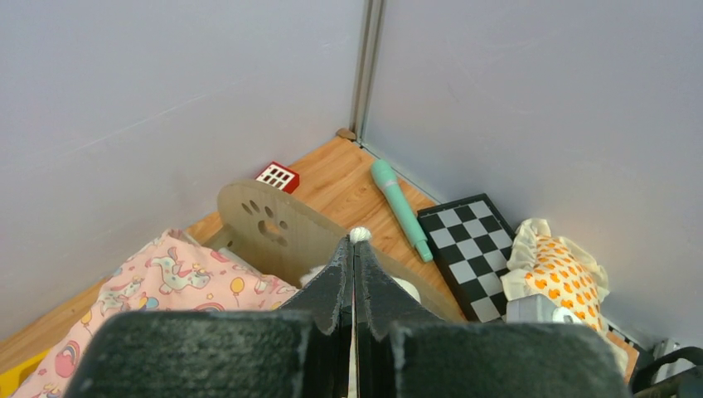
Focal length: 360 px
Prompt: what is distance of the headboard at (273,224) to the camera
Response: 42.8 centimetres.

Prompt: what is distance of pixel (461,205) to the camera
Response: 69.9 centimetres.

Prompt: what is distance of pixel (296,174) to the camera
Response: 70.8 centimetres.

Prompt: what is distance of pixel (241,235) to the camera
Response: 51.4 centimetres.

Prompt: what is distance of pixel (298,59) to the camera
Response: 60.5 centimetres.

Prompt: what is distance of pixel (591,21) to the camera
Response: 45.4 centimetres.

